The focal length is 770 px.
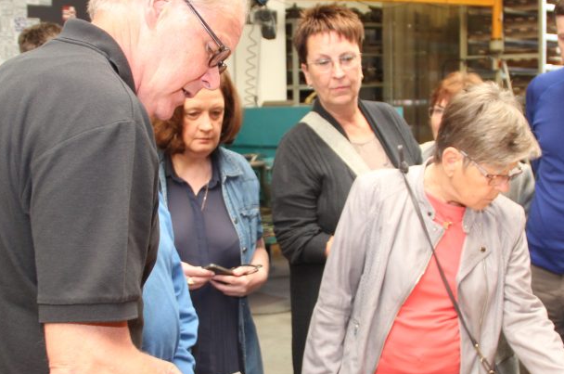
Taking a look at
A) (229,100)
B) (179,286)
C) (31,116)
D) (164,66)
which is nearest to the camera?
(31,116)

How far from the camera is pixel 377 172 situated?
6.60ft

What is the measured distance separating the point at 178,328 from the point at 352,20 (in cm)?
129

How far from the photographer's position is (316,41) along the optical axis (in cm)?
248

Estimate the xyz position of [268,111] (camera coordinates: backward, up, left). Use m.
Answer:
(-6.45, 0.62, 0.11)

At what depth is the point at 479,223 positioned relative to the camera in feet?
6.33

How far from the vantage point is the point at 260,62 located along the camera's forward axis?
8.05 m

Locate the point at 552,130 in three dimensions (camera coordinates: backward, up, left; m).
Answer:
(-2.63, 0.19, -0.91)

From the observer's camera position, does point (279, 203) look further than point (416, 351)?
Yes

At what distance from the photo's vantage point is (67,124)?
3.04 feet

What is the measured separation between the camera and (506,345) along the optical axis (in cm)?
201

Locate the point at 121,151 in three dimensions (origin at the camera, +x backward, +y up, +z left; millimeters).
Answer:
(-923, 42, 192)

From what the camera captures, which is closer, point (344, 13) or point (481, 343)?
point (481, 343)

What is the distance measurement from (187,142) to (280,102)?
487 cm

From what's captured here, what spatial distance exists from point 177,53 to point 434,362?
43.6 inches

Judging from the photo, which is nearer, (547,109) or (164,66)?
(164,66)

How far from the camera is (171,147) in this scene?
2.23m

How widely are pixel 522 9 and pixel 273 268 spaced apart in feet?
13.4

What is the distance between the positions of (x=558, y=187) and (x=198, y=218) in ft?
4.02

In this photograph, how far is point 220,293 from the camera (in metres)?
2.22

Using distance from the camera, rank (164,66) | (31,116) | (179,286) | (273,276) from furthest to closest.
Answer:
(273,276)
(179,286)
(164,66)
(31,116)

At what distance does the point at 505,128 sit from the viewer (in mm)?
1816

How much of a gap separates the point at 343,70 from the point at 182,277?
3.26 feet
